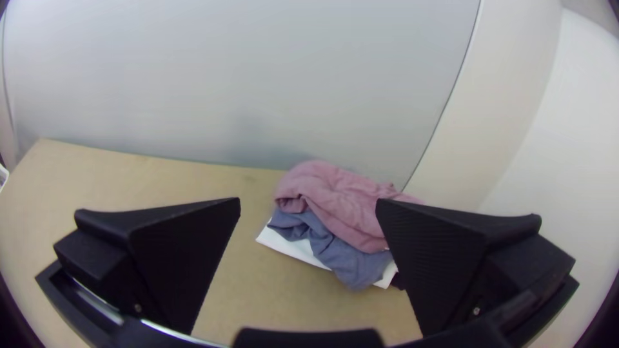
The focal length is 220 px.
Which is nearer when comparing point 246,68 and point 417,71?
point 246,68

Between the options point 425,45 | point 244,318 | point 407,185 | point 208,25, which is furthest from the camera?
point 407,185

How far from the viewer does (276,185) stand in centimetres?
51.4

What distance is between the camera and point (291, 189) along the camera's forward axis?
337 millimetres

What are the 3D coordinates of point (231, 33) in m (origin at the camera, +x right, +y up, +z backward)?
(-0.170, 0.247, -0.411)

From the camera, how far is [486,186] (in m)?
1.040

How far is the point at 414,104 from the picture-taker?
0.617m

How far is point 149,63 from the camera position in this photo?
15.37 inches

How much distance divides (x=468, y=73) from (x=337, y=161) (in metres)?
0.537

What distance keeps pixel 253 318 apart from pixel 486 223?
1.123 ft

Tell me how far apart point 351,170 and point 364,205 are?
1.177ft

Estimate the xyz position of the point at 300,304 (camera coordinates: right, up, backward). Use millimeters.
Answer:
(-16, -252, -291)

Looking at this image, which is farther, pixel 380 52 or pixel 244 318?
pixel 380 52

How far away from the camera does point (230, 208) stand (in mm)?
95

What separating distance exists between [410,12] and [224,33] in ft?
1.503

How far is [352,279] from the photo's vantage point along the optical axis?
290 mm

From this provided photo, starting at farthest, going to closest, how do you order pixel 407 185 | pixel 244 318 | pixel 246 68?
pixel 407 185 > pixel 246 68 > pixel 244 318

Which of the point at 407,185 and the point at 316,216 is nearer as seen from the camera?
the point at 316,216

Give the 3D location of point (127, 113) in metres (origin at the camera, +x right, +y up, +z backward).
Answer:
(-0.484, 0.090, -0.436)

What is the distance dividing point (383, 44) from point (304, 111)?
0.883 feet

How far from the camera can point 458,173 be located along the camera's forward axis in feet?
2.780

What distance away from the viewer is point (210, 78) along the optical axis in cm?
45.6

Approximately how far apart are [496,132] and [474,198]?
0.529m
